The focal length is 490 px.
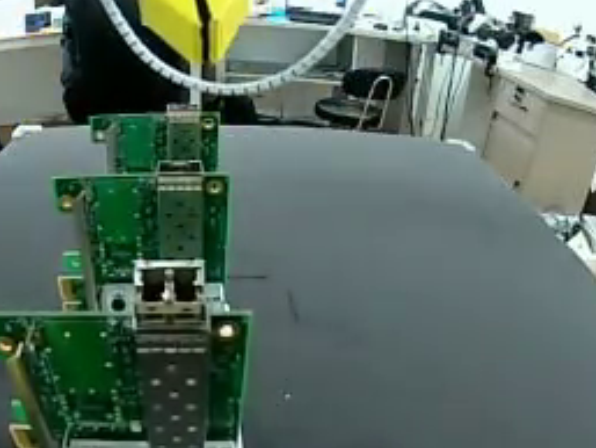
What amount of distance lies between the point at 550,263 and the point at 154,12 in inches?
17.85

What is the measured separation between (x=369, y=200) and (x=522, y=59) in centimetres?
240.1

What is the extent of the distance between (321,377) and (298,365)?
0.017m

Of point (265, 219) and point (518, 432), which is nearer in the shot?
point (518, 432)

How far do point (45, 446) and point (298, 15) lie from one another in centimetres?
267.7

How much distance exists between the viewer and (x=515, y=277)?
0.434 meters

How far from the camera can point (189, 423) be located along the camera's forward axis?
110 mm

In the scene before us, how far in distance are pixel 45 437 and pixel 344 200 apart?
43.1 cm

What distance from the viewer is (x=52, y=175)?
1.662 ft

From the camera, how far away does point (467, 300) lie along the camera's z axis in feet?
1.276

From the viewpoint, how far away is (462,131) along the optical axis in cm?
232.2

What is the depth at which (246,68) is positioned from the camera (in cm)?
269.7

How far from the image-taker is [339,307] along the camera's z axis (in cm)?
35.8

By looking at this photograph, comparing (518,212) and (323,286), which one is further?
(518,212)

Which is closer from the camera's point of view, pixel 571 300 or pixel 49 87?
pixel 571 300

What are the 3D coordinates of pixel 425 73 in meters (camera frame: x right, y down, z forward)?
(0.720, -0.836, 2.552)

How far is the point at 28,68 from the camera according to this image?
2.695m

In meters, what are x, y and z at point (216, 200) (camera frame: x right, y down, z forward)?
(-0.029, -0.009, 0.177)

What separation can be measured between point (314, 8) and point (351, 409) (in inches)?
104.34

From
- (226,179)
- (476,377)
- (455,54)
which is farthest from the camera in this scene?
(455,54)

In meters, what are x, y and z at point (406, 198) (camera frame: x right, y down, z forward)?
(0.124, -0.031, 0.544)

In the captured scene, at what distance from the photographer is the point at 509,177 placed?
200.6cm

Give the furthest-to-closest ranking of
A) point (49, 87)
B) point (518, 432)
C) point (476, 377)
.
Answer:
point (49, 87) → point (476, 377) → point (518, 432)
